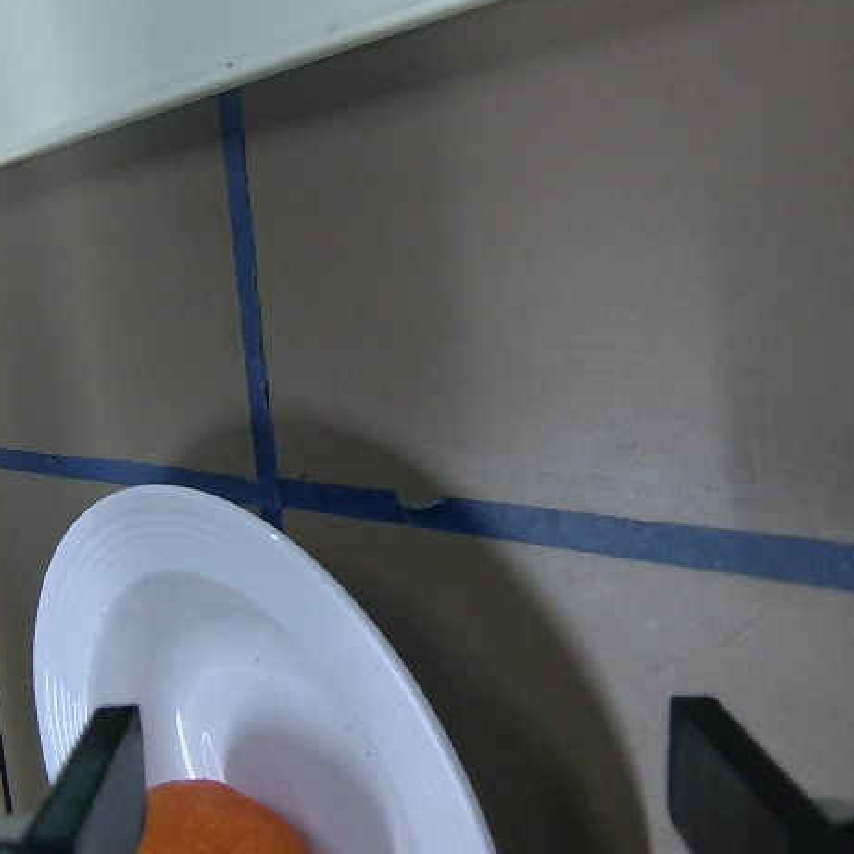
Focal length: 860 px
Operator: If the goal is to move the gripper away from the orange near (195, 816), is the correct sideways direction left or right?
Robot: right
Operator: Which way does the orange near (195, 816) have to go in the picture to reach the white round plate near (188, 612)? Up or down?
Robot: up
Operator: Which lateral direction should the end effector move to get clear of the white round plate near (188, 612)?
Robot: right
Operator: If the gripper moves 0.2 metres straight forward, do its fingertips undershoot the position level with the white round plate near (188, 612)?
Robot: no
